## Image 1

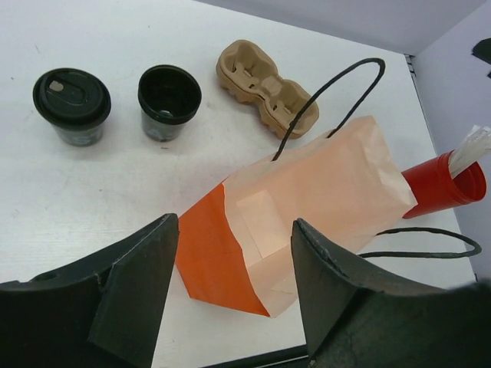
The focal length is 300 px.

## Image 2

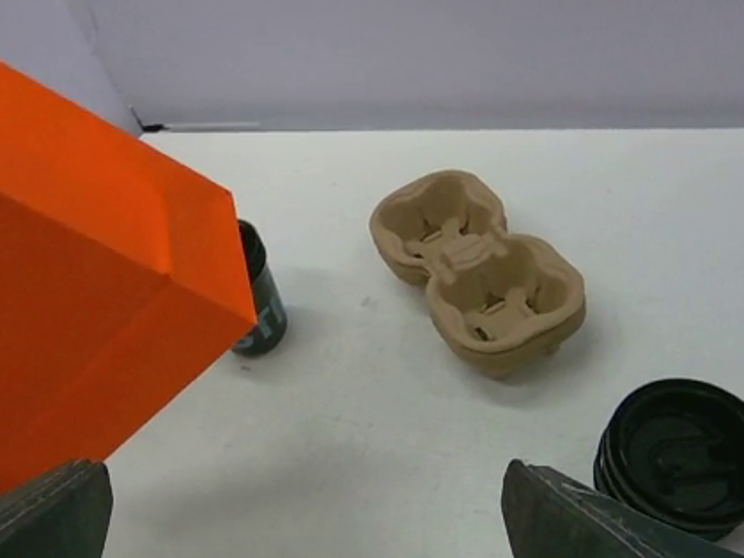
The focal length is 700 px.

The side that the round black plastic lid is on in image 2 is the right.
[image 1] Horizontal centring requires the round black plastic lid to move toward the right.
